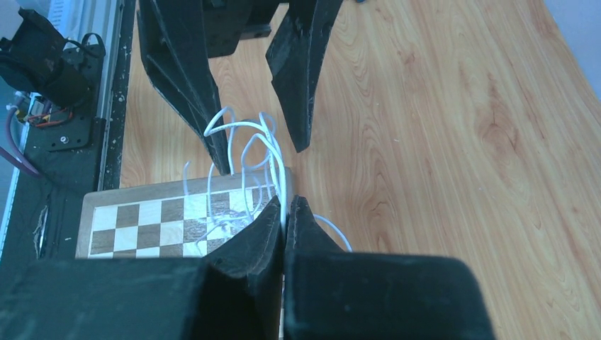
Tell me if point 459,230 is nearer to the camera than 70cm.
Yes
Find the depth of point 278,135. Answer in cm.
45.1
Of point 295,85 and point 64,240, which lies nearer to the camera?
point 295,85
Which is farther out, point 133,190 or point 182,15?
point 133,190
